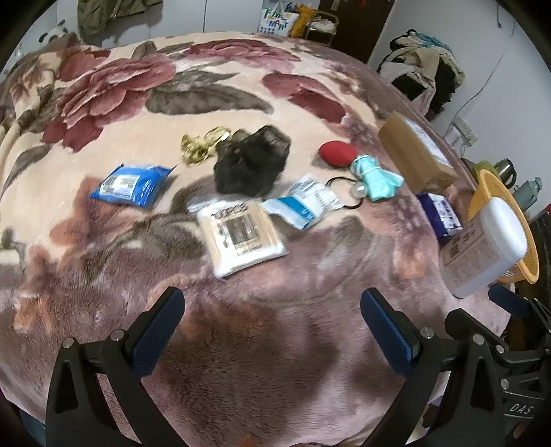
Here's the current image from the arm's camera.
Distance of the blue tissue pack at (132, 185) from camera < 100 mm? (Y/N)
N

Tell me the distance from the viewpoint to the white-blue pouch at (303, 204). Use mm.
Its depth is about 214 mm.

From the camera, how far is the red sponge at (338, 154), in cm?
The depth is 28.4 cm.

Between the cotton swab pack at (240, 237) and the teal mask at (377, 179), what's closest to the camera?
The cotton swab pack is closest.

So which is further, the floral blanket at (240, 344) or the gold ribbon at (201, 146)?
The gold ribbon is more distant.

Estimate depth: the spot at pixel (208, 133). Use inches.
10.6 in, roughly.

